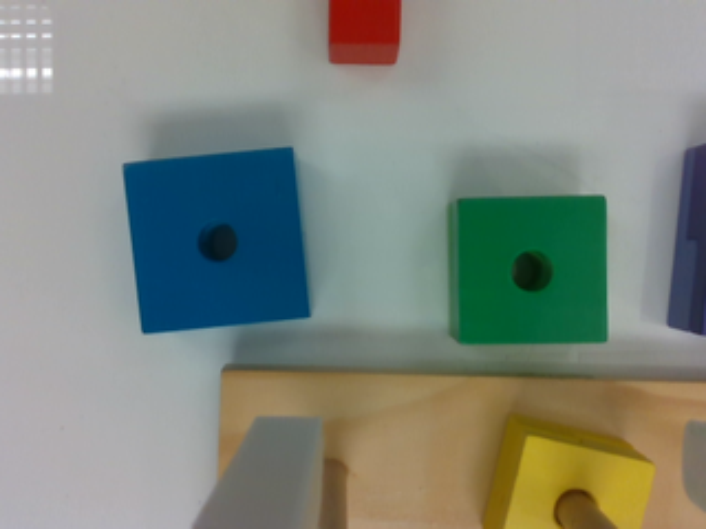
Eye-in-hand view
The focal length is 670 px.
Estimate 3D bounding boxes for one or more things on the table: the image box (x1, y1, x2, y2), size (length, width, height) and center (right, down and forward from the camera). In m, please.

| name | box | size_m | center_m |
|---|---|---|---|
| blue square block | [124, 148, 309, 333] | [0.069, 0.068, 0.029] | [-0.055, -0.010, 0.289] |
| green square block | [450, 196, 609, 344] | [0.061, 0.059, 0.030] | [0.071, 0.002, 0.289] |

